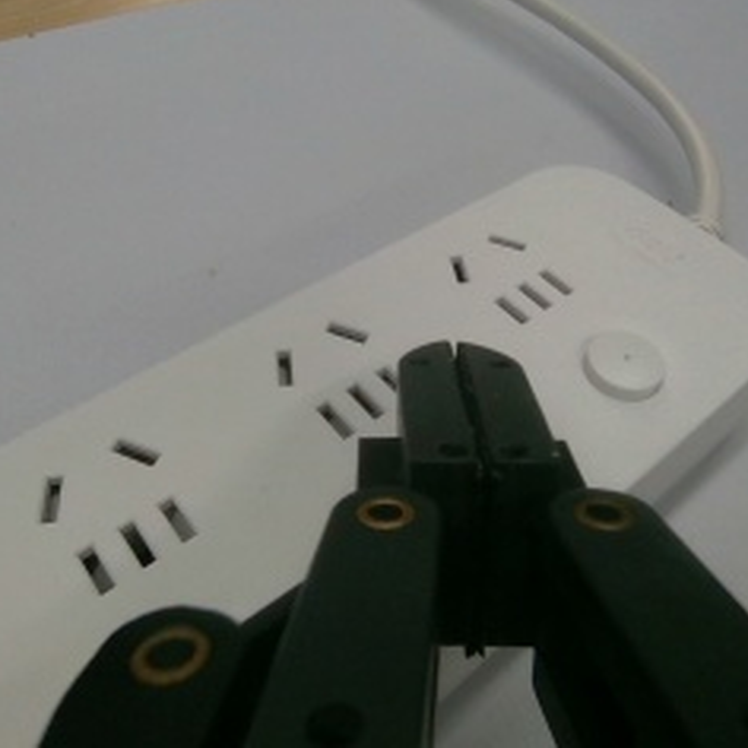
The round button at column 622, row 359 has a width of 15mm.
